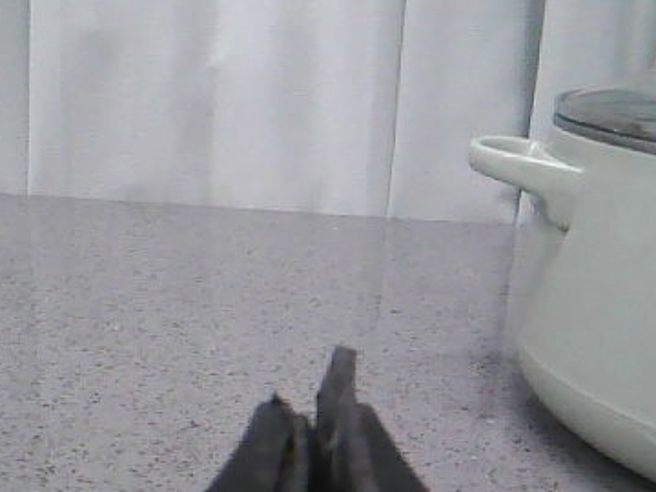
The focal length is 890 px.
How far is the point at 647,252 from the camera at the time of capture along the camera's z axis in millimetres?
316

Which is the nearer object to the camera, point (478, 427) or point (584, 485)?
point (584, 485)

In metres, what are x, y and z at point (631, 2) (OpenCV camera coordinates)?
(0.251, -0.201, 0.748)

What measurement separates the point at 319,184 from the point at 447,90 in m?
0.136

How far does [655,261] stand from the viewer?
12.33 inches

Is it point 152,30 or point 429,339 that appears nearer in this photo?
point 429,339

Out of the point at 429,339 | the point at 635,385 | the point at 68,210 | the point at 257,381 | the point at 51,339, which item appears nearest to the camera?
the point at 635,385

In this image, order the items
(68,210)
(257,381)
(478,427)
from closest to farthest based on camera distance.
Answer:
(478,427)
(257,381)
(68,210)

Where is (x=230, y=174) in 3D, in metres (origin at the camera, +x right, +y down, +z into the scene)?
(-0.086, -0.063, 0.784)

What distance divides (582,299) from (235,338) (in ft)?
0.667

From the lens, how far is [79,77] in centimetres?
74.7

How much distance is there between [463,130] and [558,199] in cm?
43.2

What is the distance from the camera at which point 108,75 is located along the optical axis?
74.9cm

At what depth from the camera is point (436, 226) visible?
774 mm

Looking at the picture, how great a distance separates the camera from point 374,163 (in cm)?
78.1

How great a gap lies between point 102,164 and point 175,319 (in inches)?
12.30

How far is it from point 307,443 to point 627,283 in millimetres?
240

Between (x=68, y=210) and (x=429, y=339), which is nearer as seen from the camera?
(x=429, y=339)

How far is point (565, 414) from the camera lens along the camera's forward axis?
35.8 centimetres

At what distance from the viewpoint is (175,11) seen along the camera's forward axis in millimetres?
740

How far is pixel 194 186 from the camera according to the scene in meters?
0.785

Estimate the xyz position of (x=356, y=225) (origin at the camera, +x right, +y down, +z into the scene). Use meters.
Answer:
(0.024, -0.018, 0.763)

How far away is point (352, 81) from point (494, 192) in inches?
6.28
